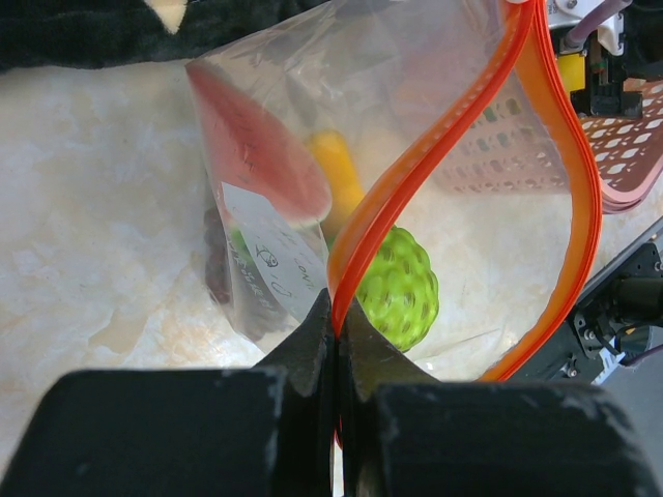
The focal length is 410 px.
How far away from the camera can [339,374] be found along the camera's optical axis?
0.254 feet

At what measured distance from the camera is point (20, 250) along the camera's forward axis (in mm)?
276

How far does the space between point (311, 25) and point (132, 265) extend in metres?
0.227

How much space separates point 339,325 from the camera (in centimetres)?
11.0

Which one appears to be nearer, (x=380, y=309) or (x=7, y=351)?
(x=380, y=309)

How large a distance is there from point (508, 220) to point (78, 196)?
423 millimetres

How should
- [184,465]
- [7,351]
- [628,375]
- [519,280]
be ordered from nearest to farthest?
1. [184,465]
2. [7,351]
3. [519,280]
4. [628,375]

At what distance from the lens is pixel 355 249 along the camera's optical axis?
111mm

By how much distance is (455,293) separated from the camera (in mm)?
435

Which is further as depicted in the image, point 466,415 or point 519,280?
point 519,280

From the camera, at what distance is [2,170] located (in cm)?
27.1

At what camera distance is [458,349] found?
438mm

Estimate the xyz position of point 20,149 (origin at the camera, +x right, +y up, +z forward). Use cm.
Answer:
(-21.7, 6.8, 27.4)

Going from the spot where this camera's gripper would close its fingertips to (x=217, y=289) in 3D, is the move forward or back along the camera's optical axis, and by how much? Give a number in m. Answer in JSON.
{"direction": "forward", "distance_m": 0.182}

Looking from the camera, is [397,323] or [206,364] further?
[206,364]

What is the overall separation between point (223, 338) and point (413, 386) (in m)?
0.323

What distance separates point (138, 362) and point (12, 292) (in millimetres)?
97

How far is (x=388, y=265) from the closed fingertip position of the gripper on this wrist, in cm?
5.9

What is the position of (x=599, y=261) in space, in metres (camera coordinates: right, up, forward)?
(0.352, -0.017, 0.538)

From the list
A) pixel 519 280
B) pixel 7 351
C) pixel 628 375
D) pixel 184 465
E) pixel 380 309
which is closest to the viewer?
pixel 184 465

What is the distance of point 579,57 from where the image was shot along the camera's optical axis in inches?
11.76

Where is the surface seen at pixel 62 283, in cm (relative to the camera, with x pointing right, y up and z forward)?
(-19.6, -2.4, 28.6)

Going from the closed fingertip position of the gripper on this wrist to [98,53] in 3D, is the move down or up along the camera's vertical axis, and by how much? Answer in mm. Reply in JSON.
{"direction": "up", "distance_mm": 136}

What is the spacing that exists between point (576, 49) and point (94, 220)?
0.370 meters

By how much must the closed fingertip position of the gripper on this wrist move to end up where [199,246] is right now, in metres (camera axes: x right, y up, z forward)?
(-0.111, 0.021, 0.176)

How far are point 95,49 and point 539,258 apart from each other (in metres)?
0.480

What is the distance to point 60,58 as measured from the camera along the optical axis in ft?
0.772
